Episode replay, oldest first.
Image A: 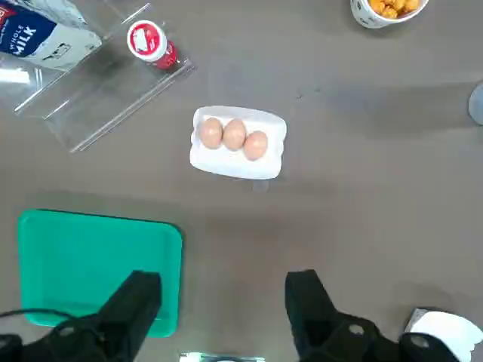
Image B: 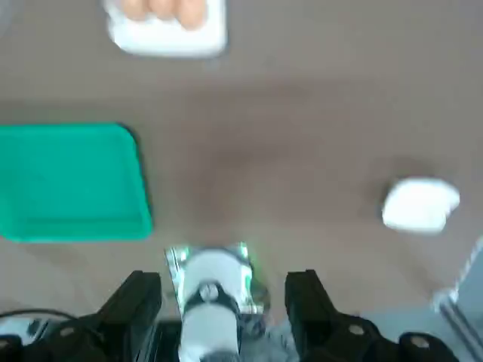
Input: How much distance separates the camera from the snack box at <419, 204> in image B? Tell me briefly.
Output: Roughly 61.5 centimeters from the viewpoint.
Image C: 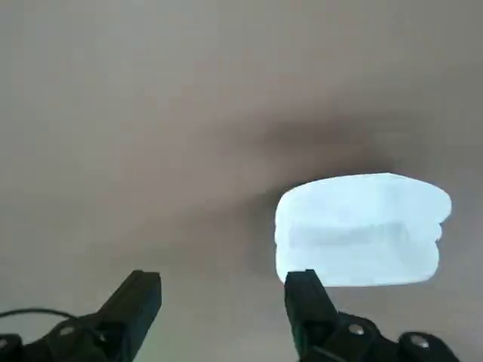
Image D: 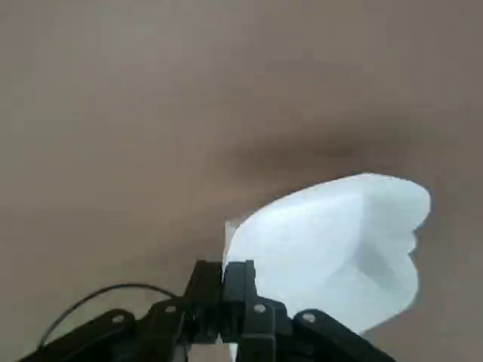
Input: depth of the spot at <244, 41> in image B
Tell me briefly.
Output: The depth is 47.7 centimeters.
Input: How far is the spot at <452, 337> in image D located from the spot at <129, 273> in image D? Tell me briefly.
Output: About 30.6 centimeters, straight-line.
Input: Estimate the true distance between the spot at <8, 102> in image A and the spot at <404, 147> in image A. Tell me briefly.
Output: ~77.3 centimeters
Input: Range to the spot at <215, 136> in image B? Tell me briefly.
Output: Roughly 55.9 centimeters from the viewpoint.
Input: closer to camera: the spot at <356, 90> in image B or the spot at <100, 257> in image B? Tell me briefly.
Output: The spot at <356, 90> in image B is in front.
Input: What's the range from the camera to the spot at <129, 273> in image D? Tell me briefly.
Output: Looks like 26.7 centimeters.
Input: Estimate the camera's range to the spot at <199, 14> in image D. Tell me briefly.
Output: The spot at <199, 14> in image D sits about 18.8 centimeters away.
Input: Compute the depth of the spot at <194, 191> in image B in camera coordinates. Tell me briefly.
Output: I'd estimate 61.8 centimeters.
